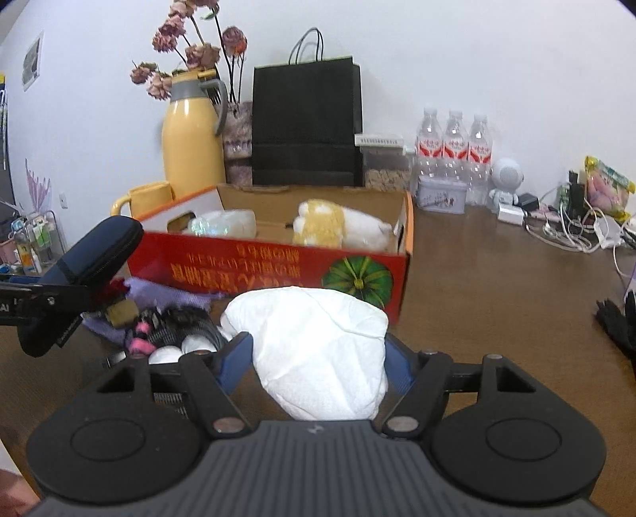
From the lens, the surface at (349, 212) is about 0.36 m away.
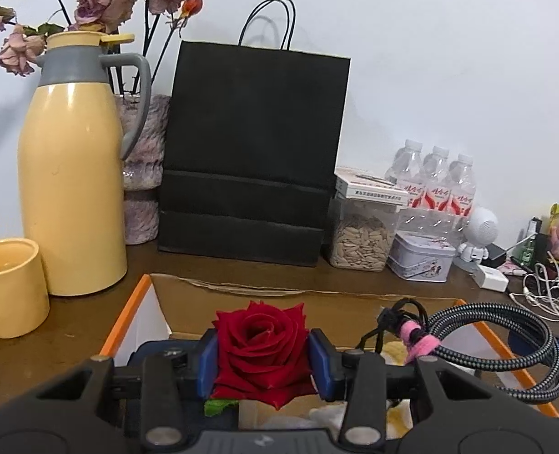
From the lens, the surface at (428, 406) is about 0.07 m away.
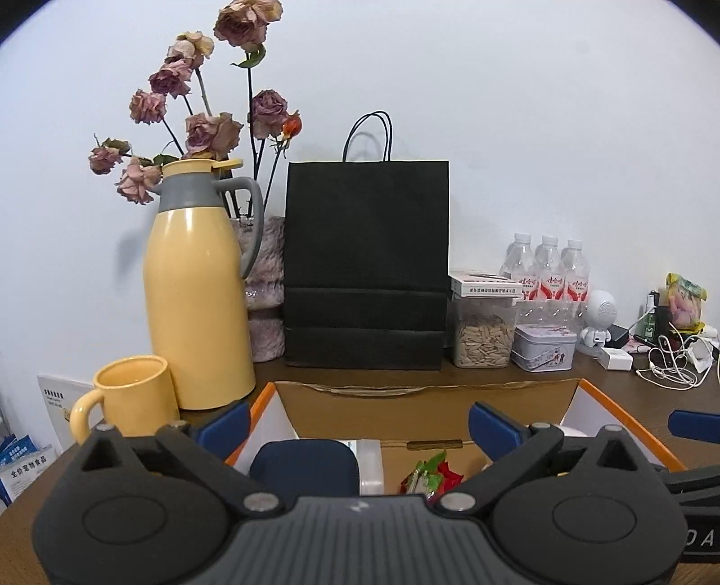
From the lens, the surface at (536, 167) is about 0.53 m away.
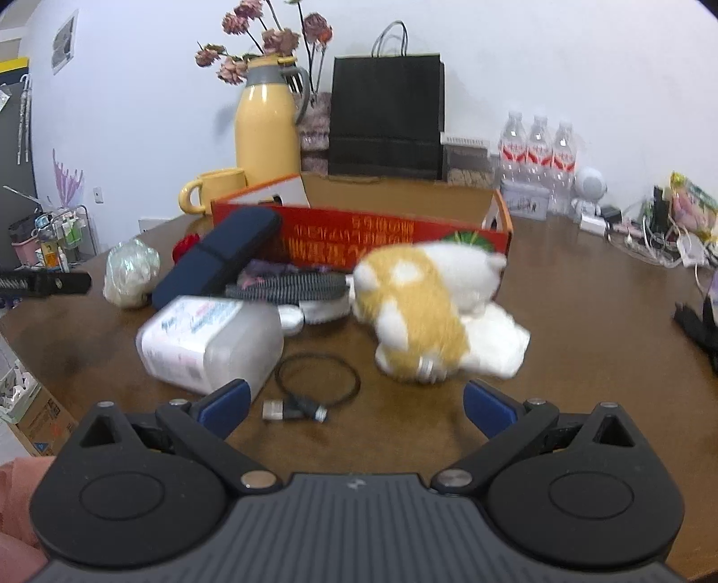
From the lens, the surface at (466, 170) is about 0.63 m away.
